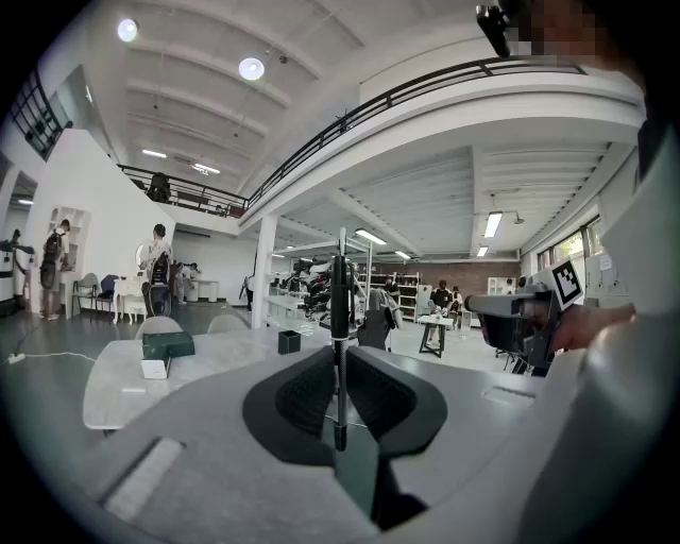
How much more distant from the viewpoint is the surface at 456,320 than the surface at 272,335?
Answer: 3.99 m
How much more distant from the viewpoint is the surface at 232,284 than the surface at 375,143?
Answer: 4.34 m
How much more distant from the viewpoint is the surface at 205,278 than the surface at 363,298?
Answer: 2.85 m
